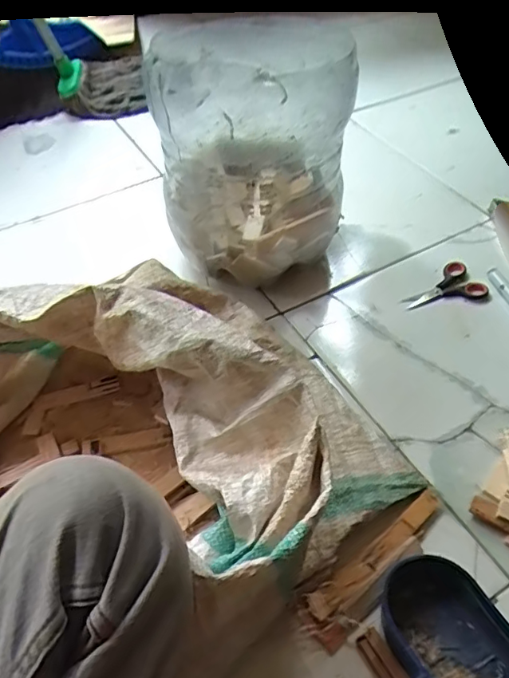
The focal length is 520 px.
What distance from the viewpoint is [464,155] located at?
0.909 m

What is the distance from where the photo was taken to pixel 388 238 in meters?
0.773

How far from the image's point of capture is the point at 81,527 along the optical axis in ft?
0.951

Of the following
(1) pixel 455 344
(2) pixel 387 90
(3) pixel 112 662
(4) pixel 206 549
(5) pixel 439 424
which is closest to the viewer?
(3) pixel 112 662

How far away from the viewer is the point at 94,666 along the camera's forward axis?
0.275 m

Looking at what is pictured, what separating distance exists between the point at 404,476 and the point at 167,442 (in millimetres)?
252

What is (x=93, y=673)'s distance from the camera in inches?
10.83

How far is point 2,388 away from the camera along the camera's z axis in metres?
0.581

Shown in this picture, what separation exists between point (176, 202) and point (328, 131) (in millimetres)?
221

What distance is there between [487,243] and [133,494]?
0.664 metres

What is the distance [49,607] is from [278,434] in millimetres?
227

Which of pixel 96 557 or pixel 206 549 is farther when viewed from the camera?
pixel 206 549

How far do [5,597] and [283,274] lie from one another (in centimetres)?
52.2

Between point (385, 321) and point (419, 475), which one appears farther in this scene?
point (385, 321)

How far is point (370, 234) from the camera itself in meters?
0.784

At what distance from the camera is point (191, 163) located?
0.663 metres

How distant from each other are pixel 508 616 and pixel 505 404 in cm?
22.8

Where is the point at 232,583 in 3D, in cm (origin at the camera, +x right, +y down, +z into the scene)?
(-1.4, 16.0, 34.2)

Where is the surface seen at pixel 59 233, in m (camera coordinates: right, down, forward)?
(-0.341, -0.185, 0.910)

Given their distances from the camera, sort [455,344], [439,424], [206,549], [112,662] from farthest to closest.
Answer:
1. [455,344]
2. [439,424]
3. [206,549]
4. [112,662]

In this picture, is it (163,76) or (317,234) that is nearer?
(163,76)

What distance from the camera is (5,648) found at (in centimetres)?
26.8

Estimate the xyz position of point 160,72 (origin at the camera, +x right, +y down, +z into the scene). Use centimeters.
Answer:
(-9.9, -28.2, 55.1)
